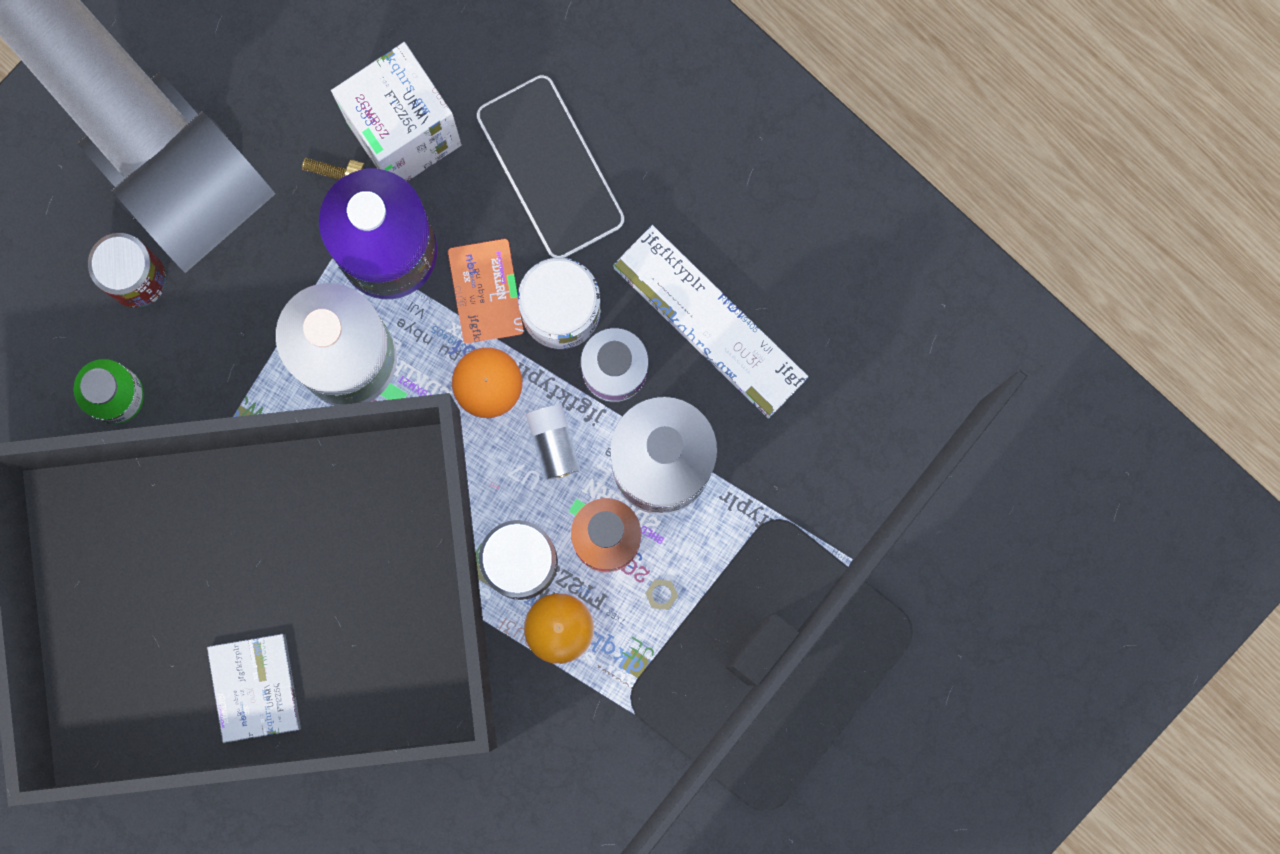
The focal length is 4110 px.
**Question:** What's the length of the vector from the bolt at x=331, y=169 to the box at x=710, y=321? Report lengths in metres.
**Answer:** 0.36 m.

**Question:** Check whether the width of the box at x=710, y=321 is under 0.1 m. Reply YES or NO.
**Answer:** YES.

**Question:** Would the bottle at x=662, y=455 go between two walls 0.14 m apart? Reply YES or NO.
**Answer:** YES.

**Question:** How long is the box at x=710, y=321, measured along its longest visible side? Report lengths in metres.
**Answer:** 0.19 m.

